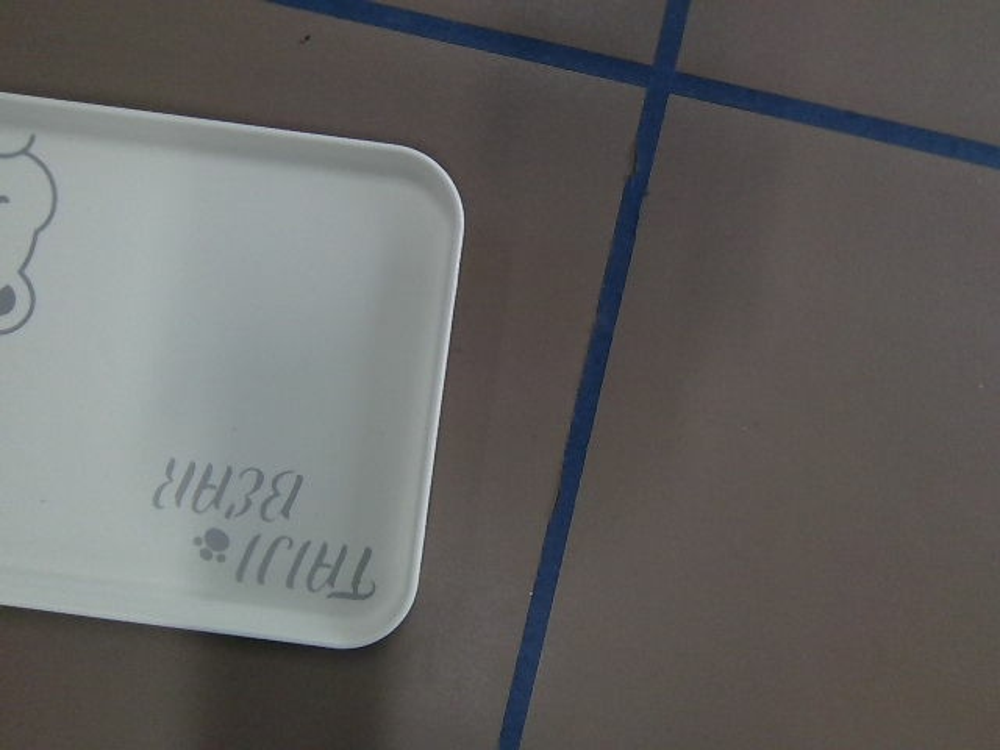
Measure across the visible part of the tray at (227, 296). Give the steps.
Physical span: about 22.6 cm
Opposite edges: (172, 625), (236, 126)
Span in the image = sqrt((236 - 172)^2 + (625 - 126)^2) = 503 px
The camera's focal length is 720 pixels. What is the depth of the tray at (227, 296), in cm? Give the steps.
Depth = focal length * physical span / span in the image = 720 * 22.6 / 503 = 32.3 cm
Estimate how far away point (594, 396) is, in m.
0.332
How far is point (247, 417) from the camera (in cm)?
32.8
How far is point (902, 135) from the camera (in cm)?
32.9
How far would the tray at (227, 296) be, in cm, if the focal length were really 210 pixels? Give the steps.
Depth = focal length * physical span / span in the image = 210 * 22.6 / 503 = 9.4 cm
